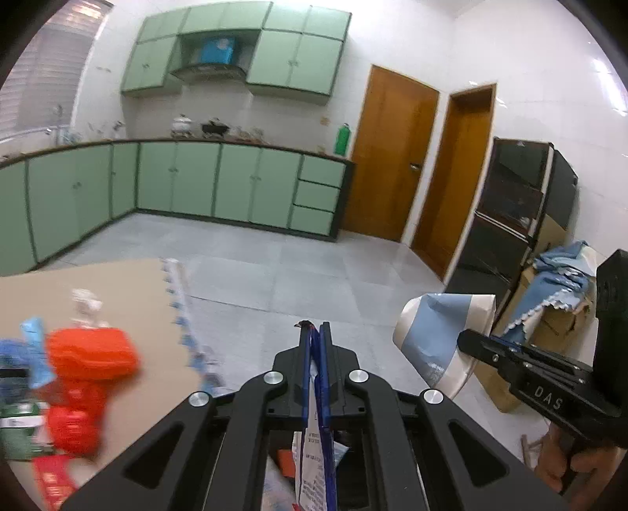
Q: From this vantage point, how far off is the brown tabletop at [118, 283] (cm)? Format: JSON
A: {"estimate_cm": 30.8}
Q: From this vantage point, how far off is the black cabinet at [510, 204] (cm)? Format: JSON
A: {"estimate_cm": 93.4}
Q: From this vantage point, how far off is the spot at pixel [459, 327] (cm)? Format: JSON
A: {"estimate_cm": 15.6}
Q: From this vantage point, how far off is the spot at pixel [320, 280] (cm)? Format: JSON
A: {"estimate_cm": 154.4}
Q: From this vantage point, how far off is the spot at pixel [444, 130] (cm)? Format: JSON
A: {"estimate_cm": 209.4}
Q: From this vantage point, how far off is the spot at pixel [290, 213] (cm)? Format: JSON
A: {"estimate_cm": 208.5}
